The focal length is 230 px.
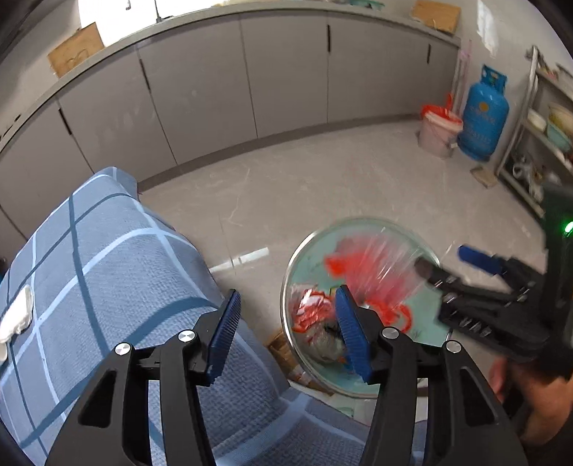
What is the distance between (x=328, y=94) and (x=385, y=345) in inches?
49.16

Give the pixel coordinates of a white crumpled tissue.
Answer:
(17, 319)

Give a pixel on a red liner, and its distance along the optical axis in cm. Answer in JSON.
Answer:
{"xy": [432, 110], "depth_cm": 96.0}

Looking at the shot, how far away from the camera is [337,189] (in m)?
0.935

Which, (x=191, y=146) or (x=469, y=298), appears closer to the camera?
(x=469, y=298)

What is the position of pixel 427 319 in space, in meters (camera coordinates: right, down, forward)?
(0.197, 0.119, 0.254)

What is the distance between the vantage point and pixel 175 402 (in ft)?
0.139

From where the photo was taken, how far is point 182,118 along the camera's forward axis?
0.847 metres

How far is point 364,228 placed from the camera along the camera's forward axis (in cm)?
29.5

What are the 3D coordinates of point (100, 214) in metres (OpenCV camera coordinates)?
(-0.233, -0.024, 0.211)

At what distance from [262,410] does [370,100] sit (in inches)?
57.61

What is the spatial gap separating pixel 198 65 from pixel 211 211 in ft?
2.113

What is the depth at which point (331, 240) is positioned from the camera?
0.991ft

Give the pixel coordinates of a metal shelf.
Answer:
[545,134]

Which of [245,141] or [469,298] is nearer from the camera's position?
[469,298]

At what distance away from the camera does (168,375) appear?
52mm

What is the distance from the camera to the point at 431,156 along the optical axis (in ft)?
3.564

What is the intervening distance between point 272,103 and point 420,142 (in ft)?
2.997

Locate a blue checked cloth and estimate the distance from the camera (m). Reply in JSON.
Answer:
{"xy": [116, 258], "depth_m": 0.168}

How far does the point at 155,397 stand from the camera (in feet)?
0.315

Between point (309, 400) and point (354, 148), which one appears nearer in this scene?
point (309, 400)

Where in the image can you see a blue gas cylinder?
(482, 113)
